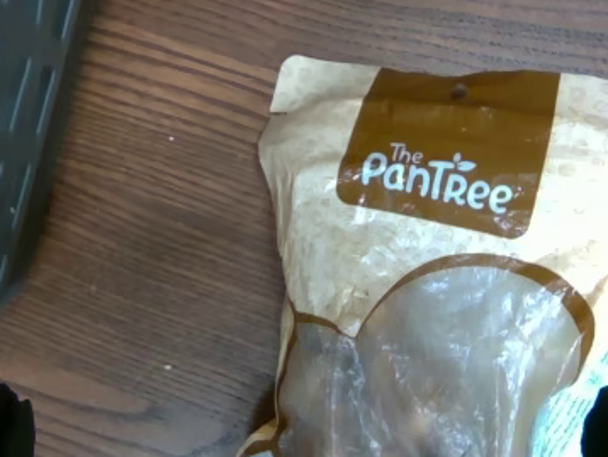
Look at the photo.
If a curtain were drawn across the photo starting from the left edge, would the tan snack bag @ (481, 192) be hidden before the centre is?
no
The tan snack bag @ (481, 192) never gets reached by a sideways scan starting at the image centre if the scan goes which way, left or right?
left
